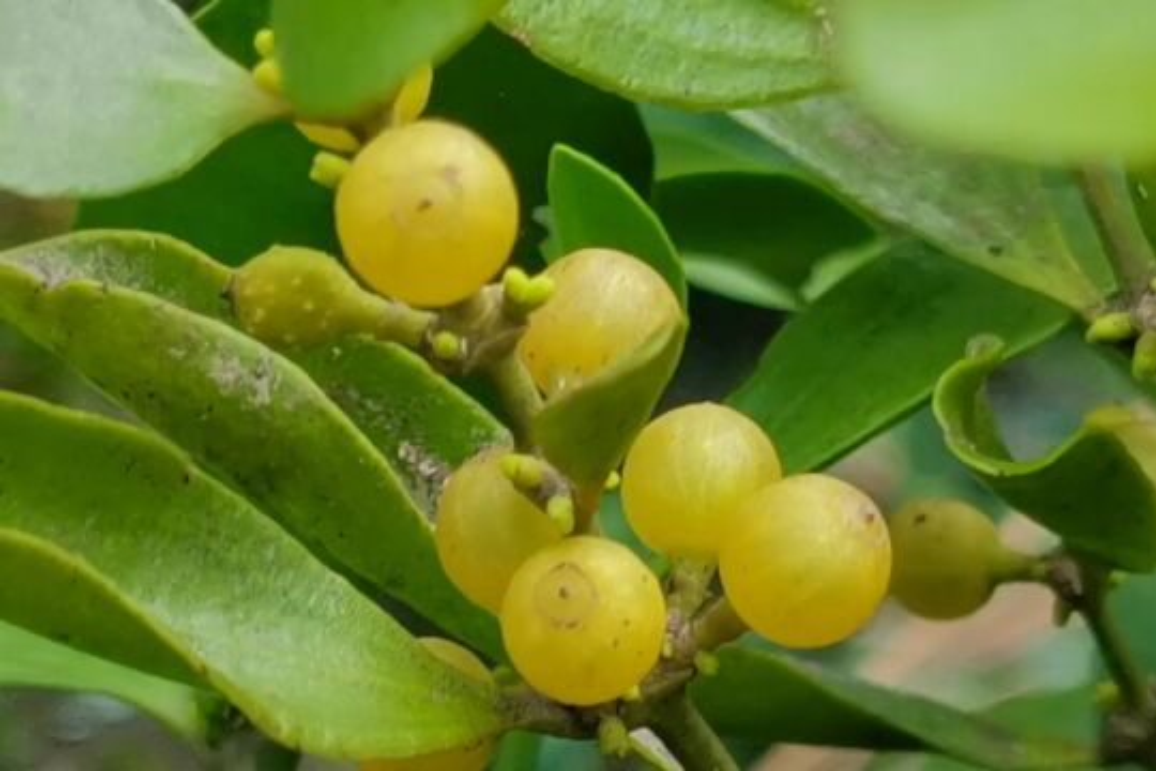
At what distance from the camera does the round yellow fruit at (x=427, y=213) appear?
Looks like 133mm.

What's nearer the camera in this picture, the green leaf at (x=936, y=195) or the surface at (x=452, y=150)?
That's the surface at (x=452, y=150).

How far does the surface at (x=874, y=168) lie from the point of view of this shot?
Around 170mm.

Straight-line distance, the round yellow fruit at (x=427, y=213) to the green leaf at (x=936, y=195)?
The distance is about 44mm.

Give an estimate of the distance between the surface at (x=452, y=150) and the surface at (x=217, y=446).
23mm or so.

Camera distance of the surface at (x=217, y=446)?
The camera is 151mm from the surface at (x=217, y=446).

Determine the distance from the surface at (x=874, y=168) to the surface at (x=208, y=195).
Straight line: 37mm.

